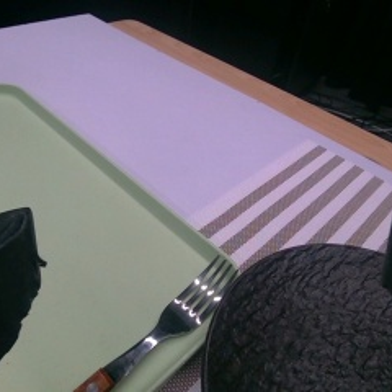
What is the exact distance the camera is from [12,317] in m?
0.073

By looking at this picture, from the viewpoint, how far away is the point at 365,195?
358 mm

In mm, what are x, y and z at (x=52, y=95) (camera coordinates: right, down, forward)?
(-175, -123, 426)

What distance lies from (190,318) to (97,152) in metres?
0.182

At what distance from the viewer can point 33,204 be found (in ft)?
0.948

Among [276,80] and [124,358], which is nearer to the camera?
[124,358]

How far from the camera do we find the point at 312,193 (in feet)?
1.145

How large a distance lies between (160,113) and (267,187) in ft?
0.538

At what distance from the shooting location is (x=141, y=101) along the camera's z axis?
0.441 metres

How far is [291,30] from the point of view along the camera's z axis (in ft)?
4.796

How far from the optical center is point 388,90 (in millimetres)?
1697

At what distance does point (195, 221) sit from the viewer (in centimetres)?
30.2

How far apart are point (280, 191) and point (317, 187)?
1.63 inches

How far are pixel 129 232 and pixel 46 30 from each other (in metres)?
0.470

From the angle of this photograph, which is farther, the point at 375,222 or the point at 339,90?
the point at 339,90

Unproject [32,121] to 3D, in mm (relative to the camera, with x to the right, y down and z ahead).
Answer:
(-178, -81, 376)

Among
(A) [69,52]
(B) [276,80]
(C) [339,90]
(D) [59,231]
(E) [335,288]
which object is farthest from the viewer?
(C) [339,90]
